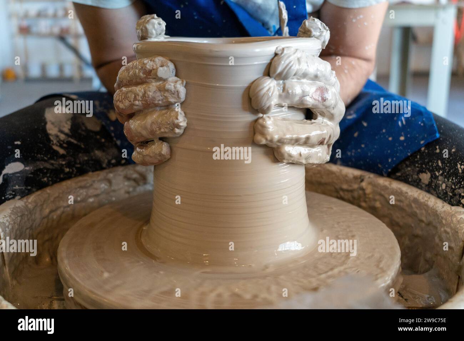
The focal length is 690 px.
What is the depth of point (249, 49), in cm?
56.8
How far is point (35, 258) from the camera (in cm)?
74.8
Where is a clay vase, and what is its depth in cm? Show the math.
Pixel: (226, 187)
Opposite edges: (217, 39), (236, 269)
Size in the image = sqrt((236 - 217)^2 + (269 - 39)^2) = 231 px
Actual size ≈ 20.4 cm
Depth = focal length * actual size / size in the image = 690 * 20.4 / 231 = 60.9 cm
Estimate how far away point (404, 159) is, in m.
0.773
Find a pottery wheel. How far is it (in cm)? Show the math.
Pixel: (208, 284)
Opposite edges: (58, 268), (399, 254)
Size in the image = sqrt((399 - 58)^2 + (268 - 254)^2) = 341 px
Actual size ≈ 30.2 cm
Depth = focal length * actual size / size in the image = 690 * 30.2 / 341 = 61.1 cm
